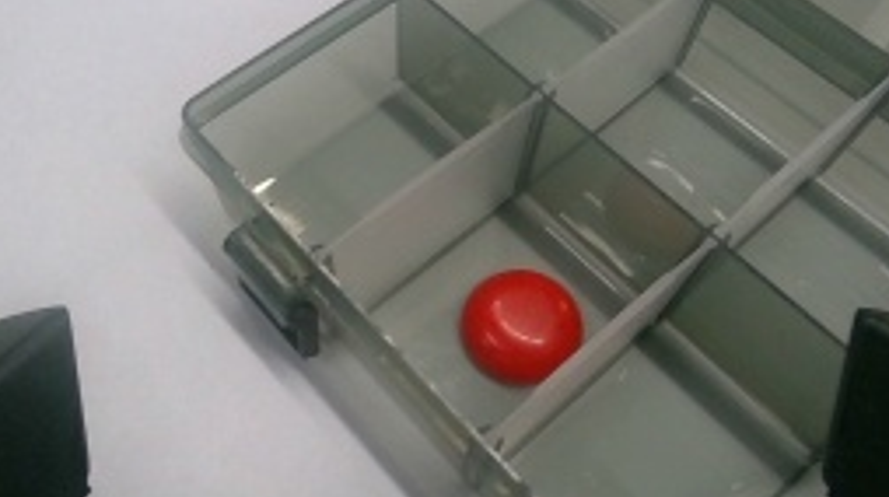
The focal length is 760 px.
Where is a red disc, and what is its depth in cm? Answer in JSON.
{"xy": [523, 316], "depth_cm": 17.8}
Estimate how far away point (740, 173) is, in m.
0.203
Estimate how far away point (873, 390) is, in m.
0.084
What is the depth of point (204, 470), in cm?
17.5
